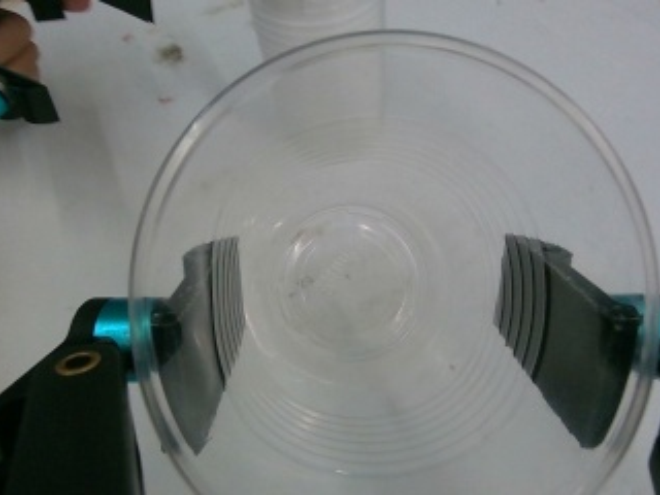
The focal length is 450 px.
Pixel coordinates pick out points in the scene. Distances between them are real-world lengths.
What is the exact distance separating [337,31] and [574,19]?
219 millimetres

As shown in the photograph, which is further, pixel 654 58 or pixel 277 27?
pixel 654 58

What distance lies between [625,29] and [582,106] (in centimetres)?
8.9

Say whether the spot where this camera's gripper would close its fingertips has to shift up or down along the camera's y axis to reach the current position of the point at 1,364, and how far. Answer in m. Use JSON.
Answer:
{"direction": "down", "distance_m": 0.051}

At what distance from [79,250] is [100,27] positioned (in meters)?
0.230

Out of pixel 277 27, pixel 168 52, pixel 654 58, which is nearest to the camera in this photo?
pixel 277 27

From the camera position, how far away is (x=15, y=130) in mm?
314

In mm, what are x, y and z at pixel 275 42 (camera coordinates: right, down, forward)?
(-27, -103, 223)

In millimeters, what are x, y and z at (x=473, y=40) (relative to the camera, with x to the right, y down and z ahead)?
(104, -151, 326)

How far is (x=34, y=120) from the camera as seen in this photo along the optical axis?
210 mm

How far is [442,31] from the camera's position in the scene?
33.4 cm

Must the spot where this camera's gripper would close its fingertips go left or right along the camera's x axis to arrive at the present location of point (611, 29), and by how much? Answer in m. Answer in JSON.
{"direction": "right", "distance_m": 0.193}

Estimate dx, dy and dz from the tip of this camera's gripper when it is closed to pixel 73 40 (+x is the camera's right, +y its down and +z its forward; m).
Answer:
(-0.222, -0.182, 0.256)

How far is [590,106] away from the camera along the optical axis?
282 mm

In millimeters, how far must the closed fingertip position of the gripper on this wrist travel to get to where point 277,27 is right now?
157

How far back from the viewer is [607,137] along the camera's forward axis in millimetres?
268

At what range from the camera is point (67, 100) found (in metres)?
0.328

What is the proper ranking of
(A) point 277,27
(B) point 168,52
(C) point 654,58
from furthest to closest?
(B) point 168,52, (C) point 654,58, (A) point 277,27

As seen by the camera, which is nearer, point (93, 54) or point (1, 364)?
point (1, 364)

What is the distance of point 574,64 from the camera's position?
30.3 cm

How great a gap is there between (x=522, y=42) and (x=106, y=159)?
0.985ft

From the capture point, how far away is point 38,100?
0.208 m

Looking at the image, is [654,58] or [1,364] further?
[654,58]

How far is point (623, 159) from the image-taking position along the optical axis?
0.846 ft

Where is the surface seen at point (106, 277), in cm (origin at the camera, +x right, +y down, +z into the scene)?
(-12.4, 1.7, 24.4)

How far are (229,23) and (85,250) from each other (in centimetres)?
22.3

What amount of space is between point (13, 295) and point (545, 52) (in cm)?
37.0
